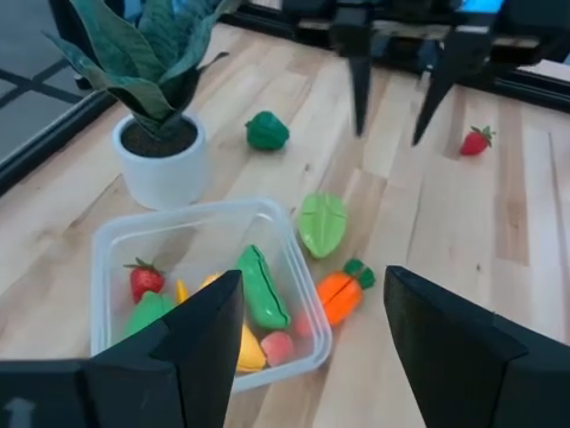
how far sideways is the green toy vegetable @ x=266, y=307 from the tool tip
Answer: Left 2.0 cm.
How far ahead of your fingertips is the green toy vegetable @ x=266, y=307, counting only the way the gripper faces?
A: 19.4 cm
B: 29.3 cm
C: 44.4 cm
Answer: A
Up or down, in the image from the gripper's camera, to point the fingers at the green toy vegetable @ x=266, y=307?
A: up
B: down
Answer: B
